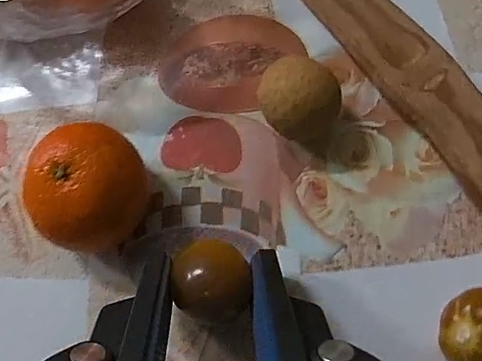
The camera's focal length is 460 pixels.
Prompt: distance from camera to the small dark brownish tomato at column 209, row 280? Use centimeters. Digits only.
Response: 10.8

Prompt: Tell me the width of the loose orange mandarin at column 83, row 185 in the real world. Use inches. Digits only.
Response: 1.5

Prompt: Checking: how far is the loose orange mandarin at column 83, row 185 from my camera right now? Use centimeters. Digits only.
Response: 11.9

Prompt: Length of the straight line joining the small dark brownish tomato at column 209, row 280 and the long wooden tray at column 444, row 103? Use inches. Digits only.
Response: 3.6

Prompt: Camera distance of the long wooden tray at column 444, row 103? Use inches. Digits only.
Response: 5.2

